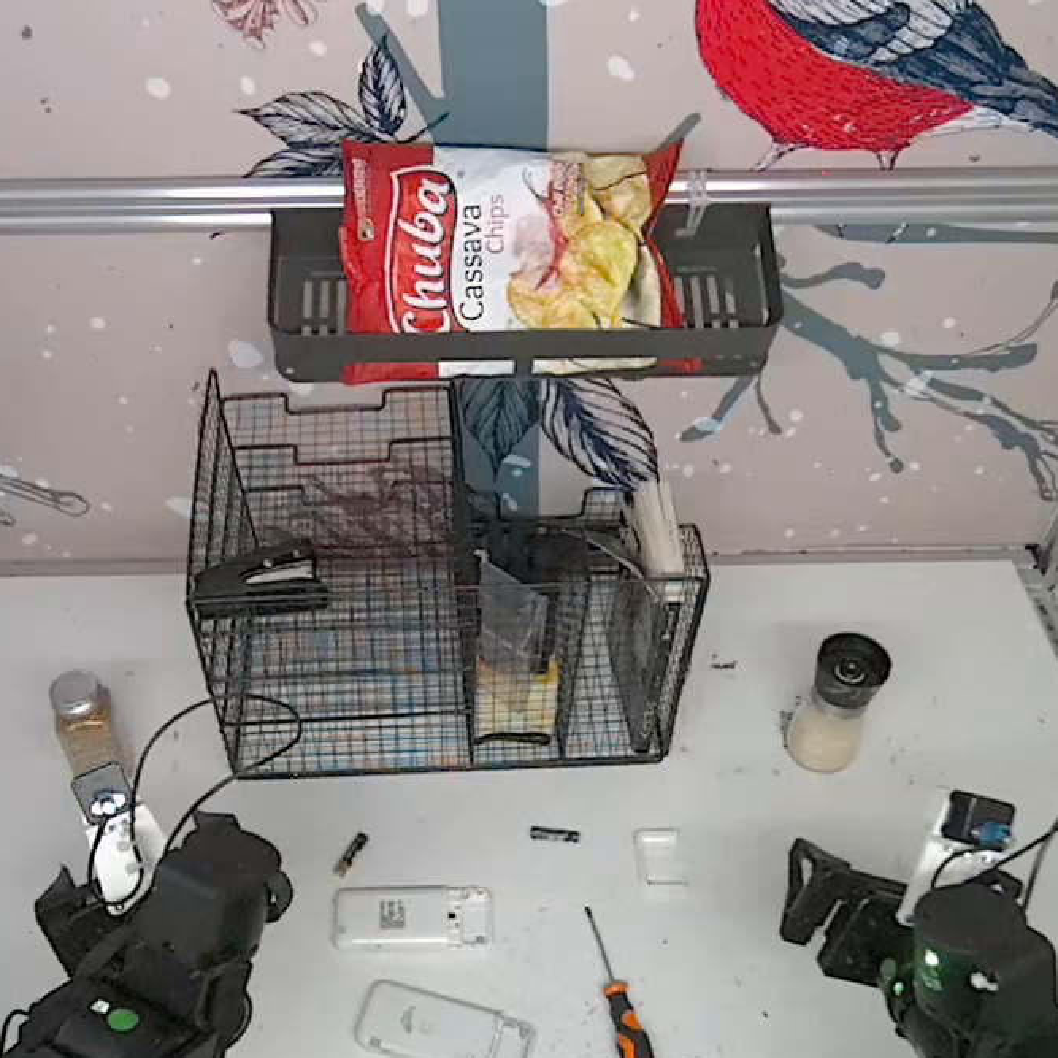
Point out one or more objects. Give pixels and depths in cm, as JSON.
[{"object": "black lid shaker jar", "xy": [849, 670], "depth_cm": 99.2}, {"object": "black wire basket", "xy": [337, 600], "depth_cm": 89.0}, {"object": "black stapler in basket", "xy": [264, 582], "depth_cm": 90.2}]
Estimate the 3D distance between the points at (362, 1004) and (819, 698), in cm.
47.0
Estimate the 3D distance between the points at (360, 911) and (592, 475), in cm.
52.5
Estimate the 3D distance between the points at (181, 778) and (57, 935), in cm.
33.5
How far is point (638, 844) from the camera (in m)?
1.013
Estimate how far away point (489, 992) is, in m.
0.927
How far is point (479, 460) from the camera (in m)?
1.186
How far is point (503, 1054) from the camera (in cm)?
88.9
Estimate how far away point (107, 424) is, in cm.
114.3
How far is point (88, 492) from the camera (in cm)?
121.1
